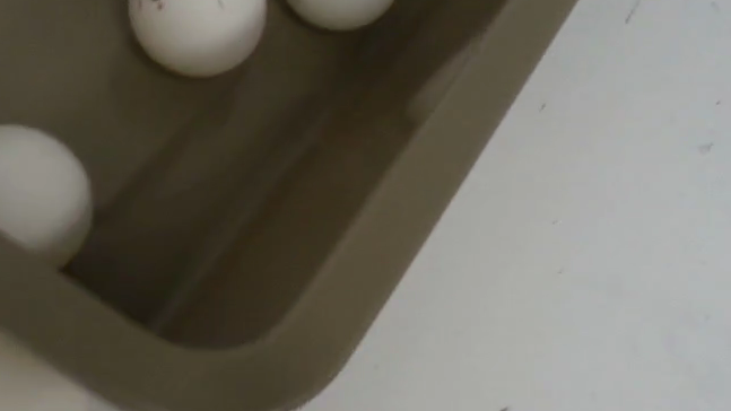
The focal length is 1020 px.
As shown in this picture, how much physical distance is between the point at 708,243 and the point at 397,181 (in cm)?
19.2

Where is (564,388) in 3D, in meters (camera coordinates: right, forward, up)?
(0.060, 0.317, -0.056)

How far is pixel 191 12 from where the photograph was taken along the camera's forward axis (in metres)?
0.290

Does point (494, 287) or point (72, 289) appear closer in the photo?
point (72, 289)

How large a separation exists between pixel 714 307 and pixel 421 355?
0.370ft

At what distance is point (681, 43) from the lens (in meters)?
0.418

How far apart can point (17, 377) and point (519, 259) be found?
0.174 m

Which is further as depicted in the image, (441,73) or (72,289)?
(441,73)

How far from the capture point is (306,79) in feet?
1.108

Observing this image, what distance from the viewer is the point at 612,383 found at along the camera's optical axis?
32.5 cm

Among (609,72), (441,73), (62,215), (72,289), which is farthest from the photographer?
(609,72)

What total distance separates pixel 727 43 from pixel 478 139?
23.7 centimetres

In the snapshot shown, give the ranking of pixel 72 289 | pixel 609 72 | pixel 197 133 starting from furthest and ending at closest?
pixel 609 72 → pixel 197 133 → pixel 72 289

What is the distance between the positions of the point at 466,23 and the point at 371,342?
100mm

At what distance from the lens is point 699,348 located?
34.5cm

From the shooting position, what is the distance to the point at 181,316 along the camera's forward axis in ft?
0.908

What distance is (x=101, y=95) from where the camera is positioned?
0.305 m

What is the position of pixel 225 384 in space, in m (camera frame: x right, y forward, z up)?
(-0.025, 0.179, -0.032)

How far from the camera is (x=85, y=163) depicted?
29.2 cm

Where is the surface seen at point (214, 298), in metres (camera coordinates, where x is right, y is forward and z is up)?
(-0.041, 0.276, -0.026)

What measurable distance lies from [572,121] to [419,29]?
0.215 ft

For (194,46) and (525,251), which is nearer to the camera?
(194,46)

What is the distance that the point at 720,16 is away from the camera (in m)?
0.435
